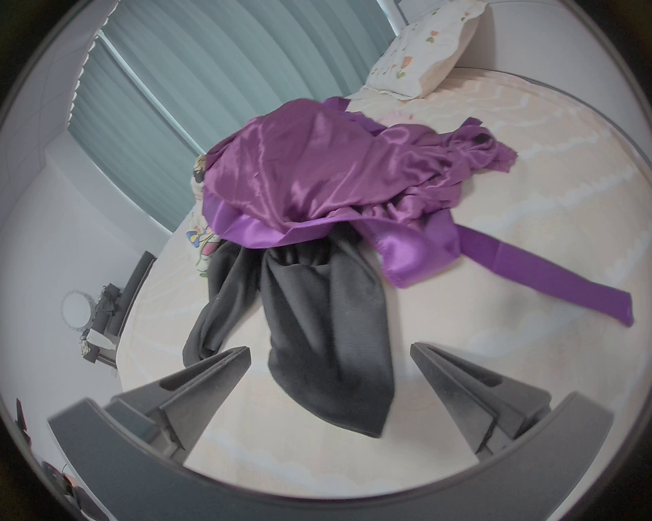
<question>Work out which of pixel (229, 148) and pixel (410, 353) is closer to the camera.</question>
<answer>Pixel (410, 353).</answer>
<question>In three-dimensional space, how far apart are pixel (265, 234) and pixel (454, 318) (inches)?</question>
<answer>Roughly 5.6 inches.</answer>
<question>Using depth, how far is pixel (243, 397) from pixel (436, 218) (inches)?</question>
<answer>Roughly 8.4 inches.</answer>
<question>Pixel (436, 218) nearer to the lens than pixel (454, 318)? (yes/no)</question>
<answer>No.</answer>
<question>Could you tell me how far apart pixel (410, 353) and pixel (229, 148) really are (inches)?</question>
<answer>Roughly 8.5 inches.</answer>
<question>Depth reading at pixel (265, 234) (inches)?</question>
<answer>Roughly 5.3 inches.</answer>
